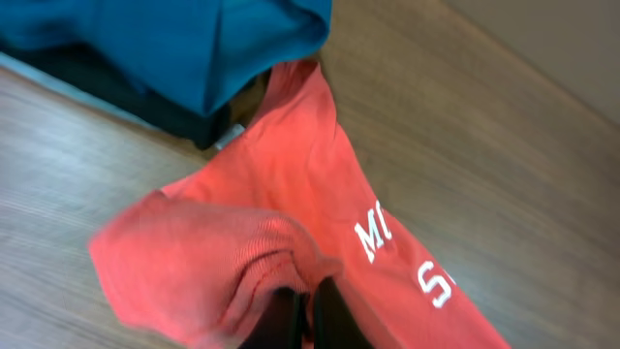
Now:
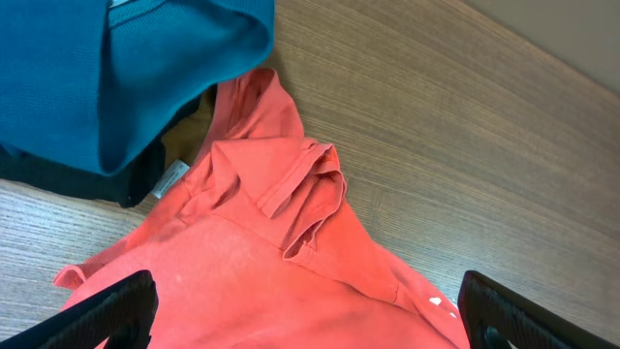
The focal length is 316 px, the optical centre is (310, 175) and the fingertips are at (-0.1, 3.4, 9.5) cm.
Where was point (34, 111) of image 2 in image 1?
[168, 58]
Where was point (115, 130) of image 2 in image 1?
[213, 83]
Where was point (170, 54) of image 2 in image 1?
[254, 35]
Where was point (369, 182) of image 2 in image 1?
[383, 162]
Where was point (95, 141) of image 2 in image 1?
[203, 85]
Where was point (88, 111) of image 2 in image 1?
[202, 62]
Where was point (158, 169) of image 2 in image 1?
[225, 124]
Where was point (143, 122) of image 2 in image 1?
[228, 82]
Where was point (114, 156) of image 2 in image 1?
[208, 102]
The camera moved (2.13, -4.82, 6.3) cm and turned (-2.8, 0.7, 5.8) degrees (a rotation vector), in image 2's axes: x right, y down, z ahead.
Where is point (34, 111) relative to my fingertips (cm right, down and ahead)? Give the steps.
In image 1: (168, 58)
Lens distortion: small
With the camera's turn undone = (168, 58) rotated by (2.8, -0.7, -5.8) degrees = (148, 55)
Disparity in x = 148 - 34 = 114 px
Pixels from centre = 148 - 310 = -162 px
Depth = (focal length * move right - pixels from centre * move ahead) / disparity = (316 * 2.13 - (-162) * 6.3) / 114 = (673.08 - (-1020.6)) / 114 = 1693.68 / 114 = 14.9 cm
Right of the camera ~ -13.3 cm
Down from the camera ~ -3.1 cm
From the fingertips = (right, down, depth) - fingertips = (-13.3, -3.1, 14.9) - (-0.1, 3.4, 9.5) = (-13.2, -6.5, 5.4) cm
Between the fingers? no
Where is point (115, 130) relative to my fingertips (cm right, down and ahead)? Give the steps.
In image 1: (213, 83)
Lens distortion: small
With the camera's turn undone = (213, 83) rotated by (2.8, -0.7, -5.8) degrees = (198, 76)
Disparity in x = 198 - 115 = 83 px
Pixels from centre = 198 - 310 = -112 px
Depth = (focal length * move right - pixels from centre * move ahead) / disparity = (316 * 2.13 - (-112) * 6.3) / 83 = (673.08 - (-705.6)) / 83 = 1378.68 / 83 = 16.6 cm
Right of the camera ~ -10.4 cm
Down from the camera ~ -2.4 cm
From the fingertips = (right, down, depth) - fingertips = (-10.4, -2.4, 16.6) - (-0.1, 3.4, 9.5) = (-10.3, -5.8, 7.1) cm
Between the fingers? no
